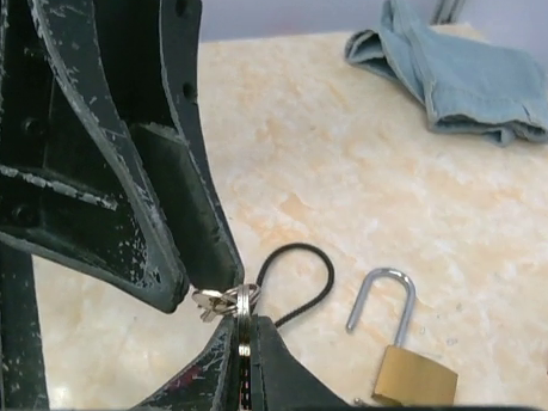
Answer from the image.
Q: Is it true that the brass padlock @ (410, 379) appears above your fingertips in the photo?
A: no
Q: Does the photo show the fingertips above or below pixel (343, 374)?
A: above
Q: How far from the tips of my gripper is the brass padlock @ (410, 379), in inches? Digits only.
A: 9
